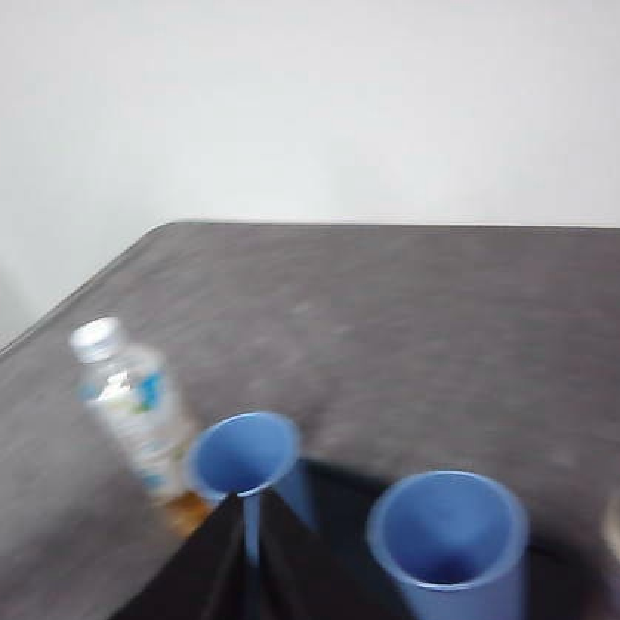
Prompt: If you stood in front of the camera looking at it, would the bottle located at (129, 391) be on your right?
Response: Yes

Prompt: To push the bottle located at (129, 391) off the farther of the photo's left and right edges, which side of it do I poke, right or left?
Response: Left

